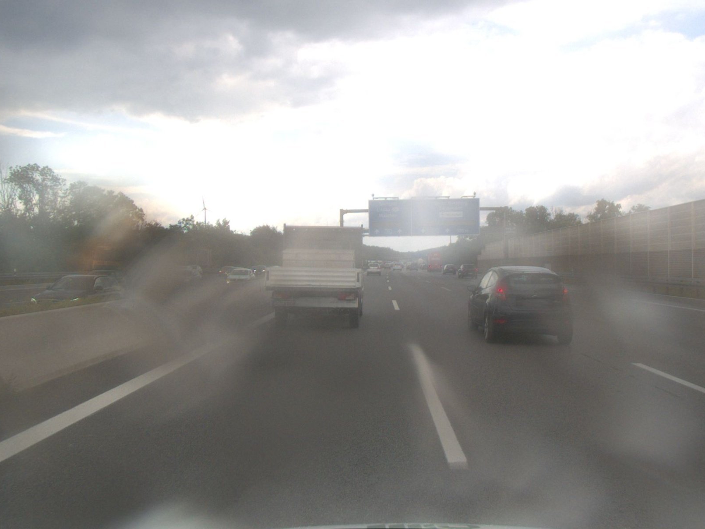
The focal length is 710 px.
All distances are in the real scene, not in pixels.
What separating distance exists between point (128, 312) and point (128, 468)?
7458 millimetres

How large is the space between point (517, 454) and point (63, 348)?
6.70m

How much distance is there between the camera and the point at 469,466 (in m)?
5.45

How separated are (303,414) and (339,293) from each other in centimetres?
675

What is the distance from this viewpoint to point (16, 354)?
28.7 feet

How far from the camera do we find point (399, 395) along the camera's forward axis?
326 inches

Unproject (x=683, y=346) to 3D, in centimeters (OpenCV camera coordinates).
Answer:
(639, 151, 1347)

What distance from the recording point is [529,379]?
9611mm

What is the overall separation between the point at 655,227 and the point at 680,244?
424cm

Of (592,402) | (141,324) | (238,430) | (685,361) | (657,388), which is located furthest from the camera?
(141,324)

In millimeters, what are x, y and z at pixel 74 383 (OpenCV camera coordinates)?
(-3496, 1433, 9148)

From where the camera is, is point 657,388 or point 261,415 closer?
point 261,415

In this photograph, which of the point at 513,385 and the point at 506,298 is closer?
the point at 513,385

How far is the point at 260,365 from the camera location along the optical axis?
10.8m

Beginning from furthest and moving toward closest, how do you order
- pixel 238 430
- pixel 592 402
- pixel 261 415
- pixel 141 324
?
pixel 141 324
pixel 592 402
pixel 261 415
pixel 238 430

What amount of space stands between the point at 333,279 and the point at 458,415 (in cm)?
682

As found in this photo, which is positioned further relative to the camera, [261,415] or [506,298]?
[506,298]

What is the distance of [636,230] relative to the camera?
57724 millimetres

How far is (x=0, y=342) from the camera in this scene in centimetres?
839

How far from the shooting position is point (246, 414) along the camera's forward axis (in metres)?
7.33

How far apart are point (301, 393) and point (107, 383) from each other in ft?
8.65

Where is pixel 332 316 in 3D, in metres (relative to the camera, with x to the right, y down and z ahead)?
(-0.47, 1.15, 16.63)

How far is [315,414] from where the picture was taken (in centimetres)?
723
